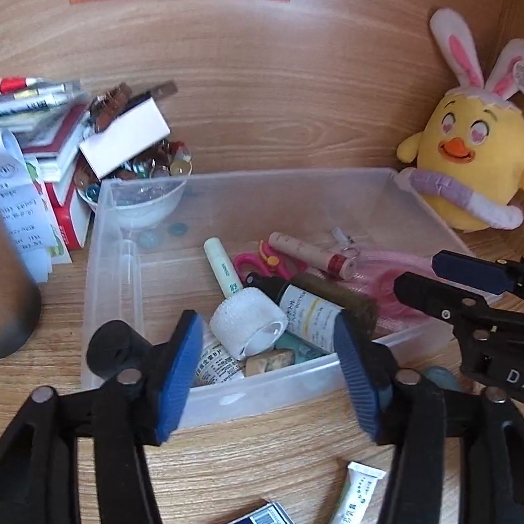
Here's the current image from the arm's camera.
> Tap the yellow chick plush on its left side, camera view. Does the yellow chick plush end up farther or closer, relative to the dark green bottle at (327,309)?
Farther.
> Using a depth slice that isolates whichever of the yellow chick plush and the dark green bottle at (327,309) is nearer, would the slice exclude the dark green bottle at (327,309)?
No.
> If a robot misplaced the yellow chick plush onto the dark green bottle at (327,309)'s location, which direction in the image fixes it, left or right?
Right.
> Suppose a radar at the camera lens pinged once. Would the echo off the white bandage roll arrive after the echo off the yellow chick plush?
No.
